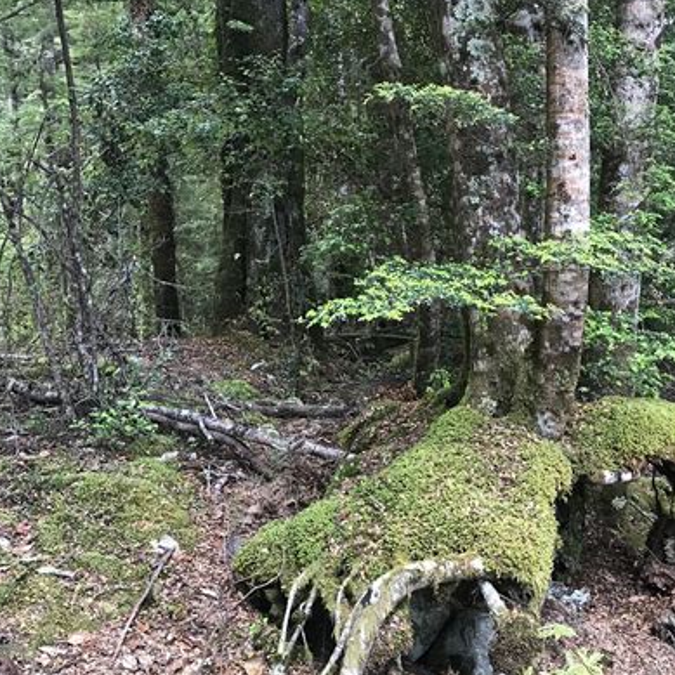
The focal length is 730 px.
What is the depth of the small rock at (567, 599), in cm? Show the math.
Edges: (548, 593), (591, 602)
True size ~ 33.7 cm
Apparent size = sqrt((591 - 548)**2 + (602 - 593)**2) = 44 px
Distance = focal length * true size / apparent size = 730 * 33.7 / 44 = 559.1 cm
